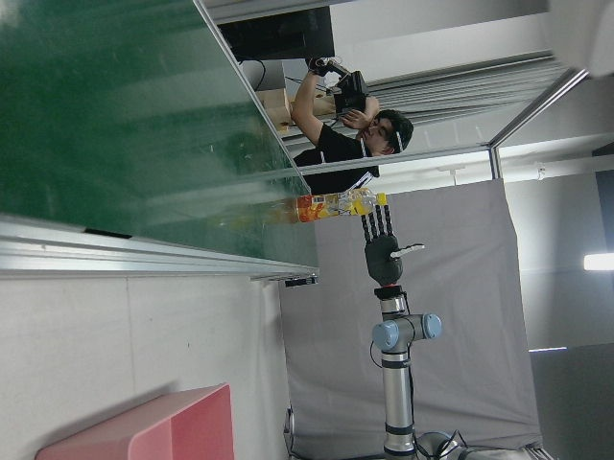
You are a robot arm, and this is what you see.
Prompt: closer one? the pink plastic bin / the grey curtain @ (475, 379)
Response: Should be the pink plastic bin.

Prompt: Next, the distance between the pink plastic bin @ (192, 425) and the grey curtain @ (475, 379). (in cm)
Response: Close to 127.9 cm.

